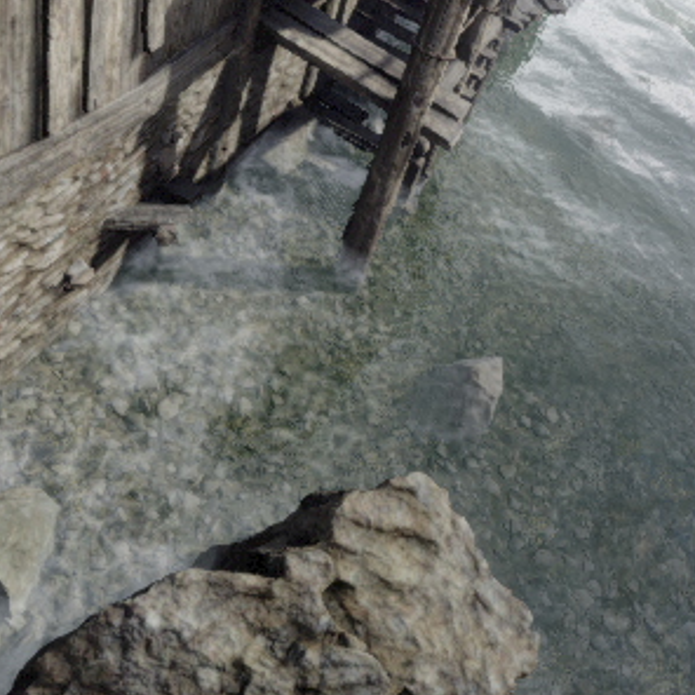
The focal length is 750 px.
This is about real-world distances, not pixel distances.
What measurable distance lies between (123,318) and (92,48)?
3.36 metres

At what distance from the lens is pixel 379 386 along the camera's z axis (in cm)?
938

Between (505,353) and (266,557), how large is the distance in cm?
554

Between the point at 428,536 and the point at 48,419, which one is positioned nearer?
the point at 428,536

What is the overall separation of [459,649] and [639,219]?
1048cm

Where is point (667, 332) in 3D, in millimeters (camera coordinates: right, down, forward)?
(5353, -263, 11848)

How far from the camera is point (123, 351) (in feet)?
27.7

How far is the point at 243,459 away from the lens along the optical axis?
322 inches

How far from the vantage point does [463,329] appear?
34.5 feet

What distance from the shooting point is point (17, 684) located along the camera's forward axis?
552cm

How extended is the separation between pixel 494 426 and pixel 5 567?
551 centimetres

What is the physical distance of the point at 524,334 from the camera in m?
10.9

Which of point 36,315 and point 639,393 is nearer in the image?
point 36,315

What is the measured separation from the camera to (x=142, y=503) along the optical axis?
756cm

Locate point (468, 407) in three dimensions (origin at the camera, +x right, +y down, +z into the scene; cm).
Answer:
(152, 70, 910)

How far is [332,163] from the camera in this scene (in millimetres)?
11421

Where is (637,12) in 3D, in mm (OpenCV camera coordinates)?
(9421, -10866, 22343)

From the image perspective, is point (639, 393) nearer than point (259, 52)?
No

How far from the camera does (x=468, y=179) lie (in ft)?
42.1

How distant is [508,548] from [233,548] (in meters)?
3.30

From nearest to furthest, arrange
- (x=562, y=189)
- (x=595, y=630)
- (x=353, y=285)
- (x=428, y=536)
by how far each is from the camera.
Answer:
(x=428, y=536), (x=595, y=630), (x=353, y=285), (x=562, y=189)

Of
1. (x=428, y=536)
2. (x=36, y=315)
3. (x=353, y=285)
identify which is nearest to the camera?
(x=428, y=536)

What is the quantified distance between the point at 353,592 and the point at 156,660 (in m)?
1.42
